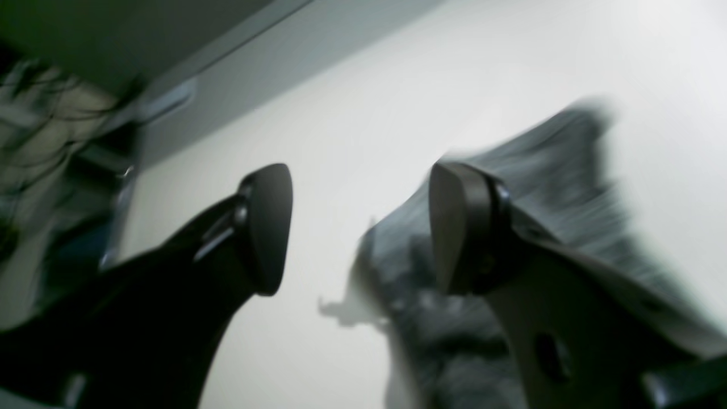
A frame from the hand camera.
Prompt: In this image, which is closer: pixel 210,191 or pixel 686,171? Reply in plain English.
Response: The nearer one is pixel 686,171.

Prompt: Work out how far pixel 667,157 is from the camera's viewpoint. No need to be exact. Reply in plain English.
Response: Looks like 22 centimetres.

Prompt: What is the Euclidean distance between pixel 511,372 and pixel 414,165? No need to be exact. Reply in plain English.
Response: Roughly 19 centimetres.

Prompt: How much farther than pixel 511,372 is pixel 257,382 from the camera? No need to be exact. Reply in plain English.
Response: Roughly 10 centimetres.

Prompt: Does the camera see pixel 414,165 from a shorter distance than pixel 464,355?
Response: nope

